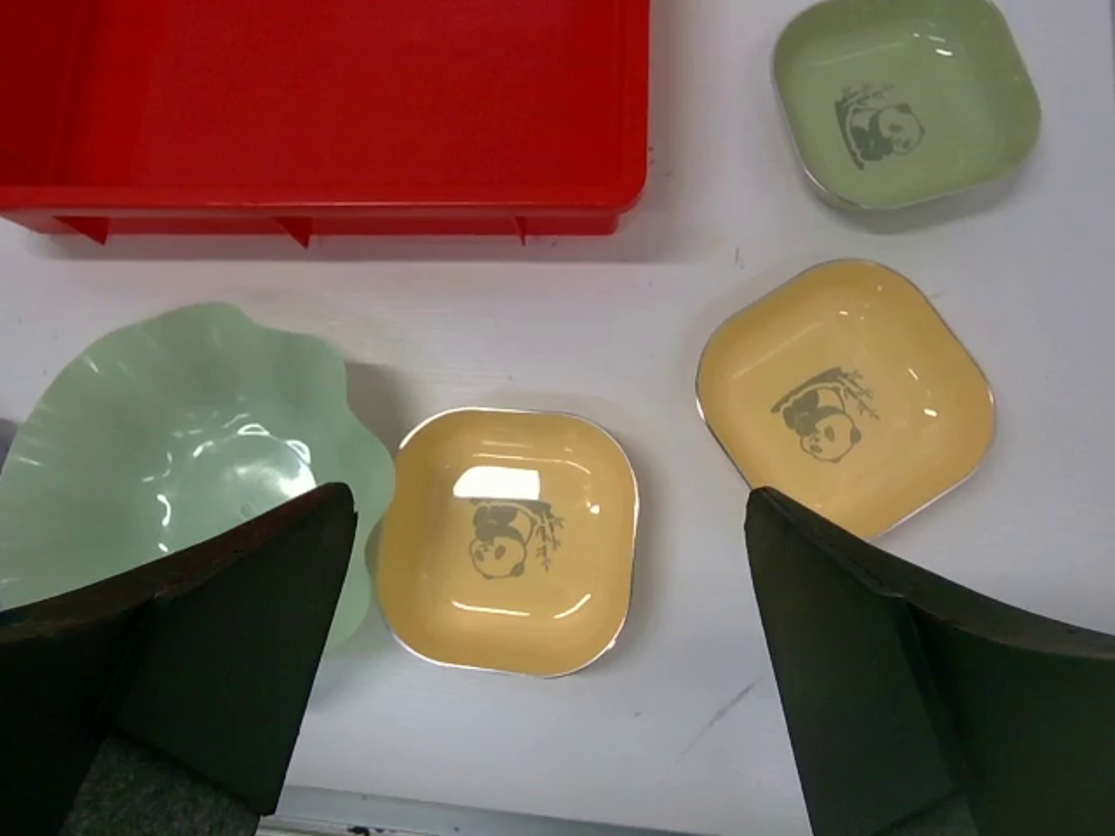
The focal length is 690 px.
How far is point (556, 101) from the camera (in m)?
0.454
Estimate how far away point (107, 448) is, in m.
0.409
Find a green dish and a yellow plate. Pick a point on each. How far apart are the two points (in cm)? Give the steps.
Green dish: pixel (175, 453), depth ≈ 43.6 cm
Yellow plate: pixel (509, 540), depth ≈ 40.8 cm
Offset in the image plane ≈ 22.4 cm
Depth offset = 43.6 − 40.8 = 2.8 cm
Straight-line distance = √(offset in the image plane² + depth offset²) = √(22.4² + 2.8²) = 22.6 cm
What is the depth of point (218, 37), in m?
0.487
